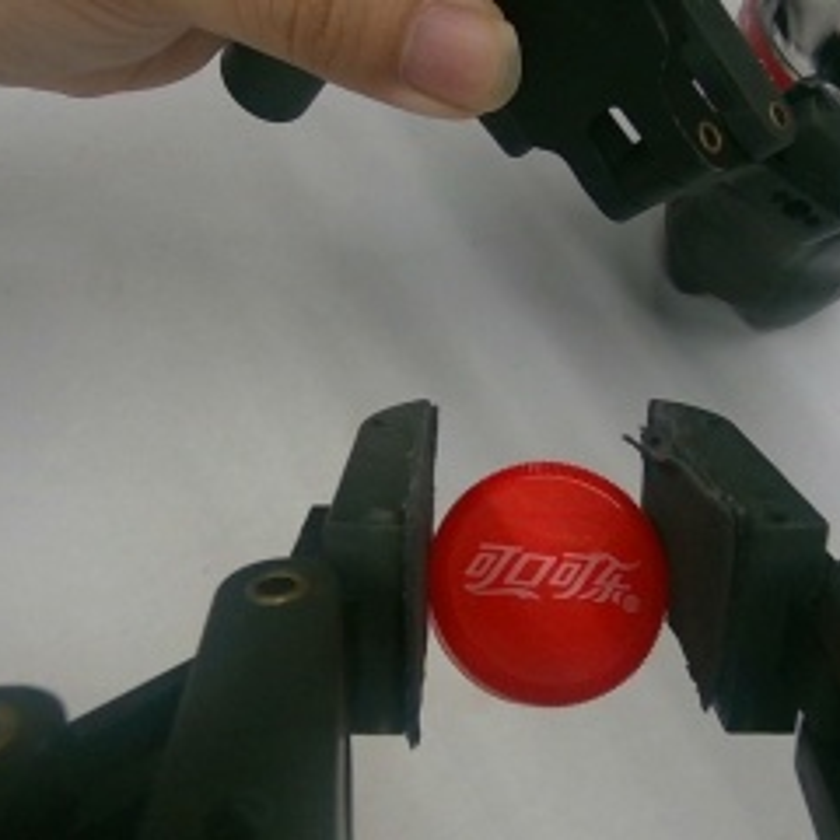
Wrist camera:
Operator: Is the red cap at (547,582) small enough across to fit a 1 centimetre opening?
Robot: no
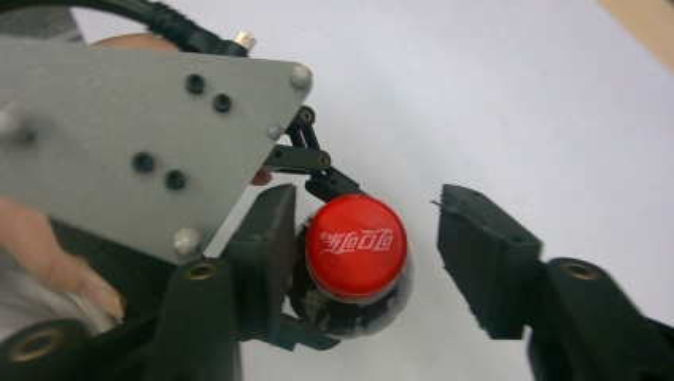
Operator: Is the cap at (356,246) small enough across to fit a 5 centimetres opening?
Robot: yes
